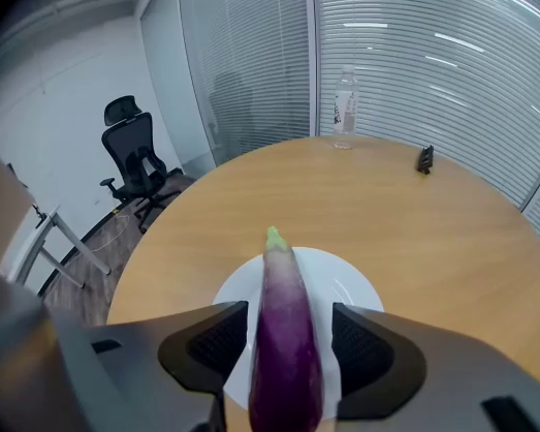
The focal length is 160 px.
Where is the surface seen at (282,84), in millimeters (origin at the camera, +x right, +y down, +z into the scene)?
(47, -694, 692)

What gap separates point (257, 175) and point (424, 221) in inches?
13.37

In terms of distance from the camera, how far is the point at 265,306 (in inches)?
3.52

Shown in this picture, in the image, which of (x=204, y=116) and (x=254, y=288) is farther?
(x=204, y=116)

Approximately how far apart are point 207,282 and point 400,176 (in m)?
0.436

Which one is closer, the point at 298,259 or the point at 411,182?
the point at 298,259

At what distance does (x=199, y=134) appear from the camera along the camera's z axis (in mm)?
1480

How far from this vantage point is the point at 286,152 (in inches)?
17.32

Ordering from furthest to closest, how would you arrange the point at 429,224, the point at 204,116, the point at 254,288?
the point at 204,116 > the point at 429,224 > the point at 254,288

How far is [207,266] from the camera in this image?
0.185 metres

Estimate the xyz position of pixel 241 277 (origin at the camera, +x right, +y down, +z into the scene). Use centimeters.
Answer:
(-3.2, 6.5, 15.8)

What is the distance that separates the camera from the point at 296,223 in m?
0.219

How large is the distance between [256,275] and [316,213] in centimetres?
12.9

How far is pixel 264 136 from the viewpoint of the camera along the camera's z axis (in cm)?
98.9

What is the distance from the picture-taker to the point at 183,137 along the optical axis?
1.774m

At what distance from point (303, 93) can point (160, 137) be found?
2.346 m

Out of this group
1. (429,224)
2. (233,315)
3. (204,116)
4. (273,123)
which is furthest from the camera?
(204,116)

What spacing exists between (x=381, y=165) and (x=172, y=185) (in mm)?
2587

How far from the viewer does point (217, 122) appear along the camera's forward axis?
1.199m

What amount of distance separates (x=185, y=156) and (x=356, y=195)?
241.5cm

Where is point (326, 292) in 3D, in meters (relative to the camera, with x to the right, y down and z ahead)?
(0.054, 0.075, 0.134)

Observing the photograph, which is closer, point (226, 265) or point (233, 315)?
point (233, 315)

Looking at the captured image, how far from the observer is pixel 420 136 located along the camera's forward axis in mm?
416
